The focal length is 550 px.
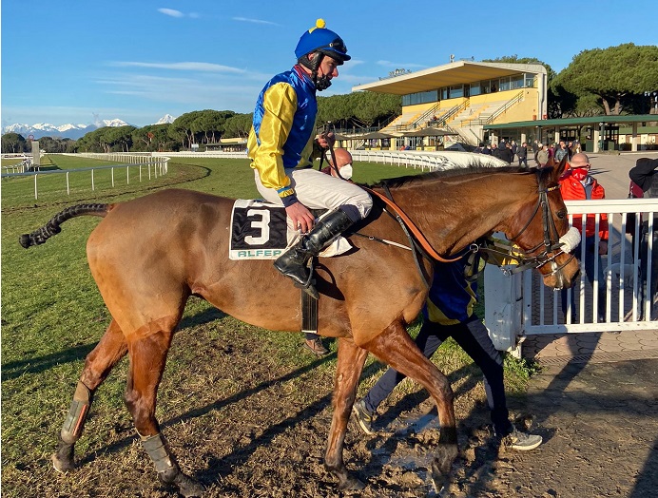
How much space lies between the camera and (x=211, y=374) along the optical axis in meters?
5.14

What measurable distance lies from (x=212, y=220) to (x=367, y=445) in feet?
6.47

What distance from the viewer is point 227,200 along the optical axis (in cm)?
372

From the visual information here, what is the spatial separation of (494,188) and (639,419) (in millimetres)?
2228

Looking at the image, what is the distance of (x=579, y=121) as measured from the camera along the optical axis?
46.0 m

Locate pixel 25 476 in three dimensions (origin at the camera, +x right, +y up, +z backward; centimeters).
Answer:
(-194, -146, -355)

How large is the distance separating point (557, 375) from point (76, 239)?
1063 centimetres

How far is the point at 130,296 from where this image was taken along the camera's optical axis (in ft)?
11.3

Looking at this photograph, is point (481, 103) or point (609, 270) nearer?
point (609, 270)

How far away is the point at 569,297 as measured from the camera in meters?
5.58

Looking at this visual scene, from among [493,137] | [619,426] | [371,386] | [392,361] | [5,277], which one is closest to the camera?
[392,361]

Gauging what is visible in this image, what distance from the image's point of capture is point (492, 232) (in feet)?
12.3

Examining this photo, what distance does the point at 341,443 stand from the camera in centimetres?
364

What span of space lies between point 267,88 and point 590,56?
211 feet

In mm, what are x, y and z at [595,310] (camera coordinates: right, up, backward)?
(2644, -608, -5492)

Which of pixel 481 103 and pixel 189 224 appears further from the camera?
pixel 481 103

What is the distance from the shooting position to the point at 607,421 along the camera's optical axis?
4.25 metres

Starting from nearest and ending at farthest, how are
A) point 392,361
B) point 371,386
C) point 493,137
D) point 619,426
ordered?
1. point 392,361
2. point 619,426
3. point 371,386
4. point 493,137

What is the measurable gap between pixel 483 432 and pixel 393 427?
0.67 metres

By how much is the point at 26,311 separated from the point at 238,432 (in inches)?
168

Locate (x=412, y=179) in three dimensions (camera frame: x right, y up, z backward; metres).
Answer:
(0.57, 0.48, -3.79)

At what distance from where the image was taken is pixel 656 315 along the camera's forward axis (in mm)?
6820

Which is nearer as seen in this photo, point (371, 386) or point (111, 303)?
point (111, 303)
